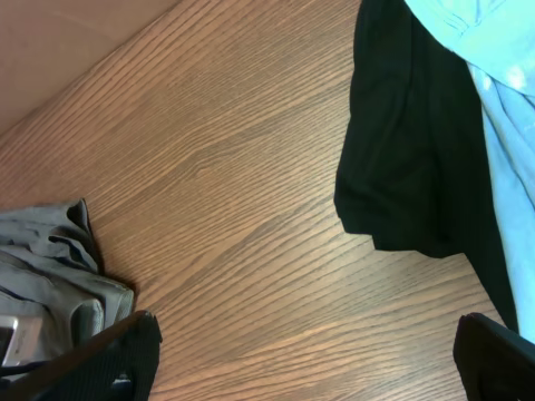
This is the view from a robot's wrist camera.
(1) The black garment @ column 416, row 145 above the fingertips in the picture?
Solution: yes
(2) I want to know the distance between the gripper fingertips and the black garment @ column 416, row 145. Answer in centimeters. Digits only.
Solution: 25.4
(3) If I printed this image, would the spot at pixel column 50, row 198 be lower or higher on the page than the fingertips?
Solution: higher
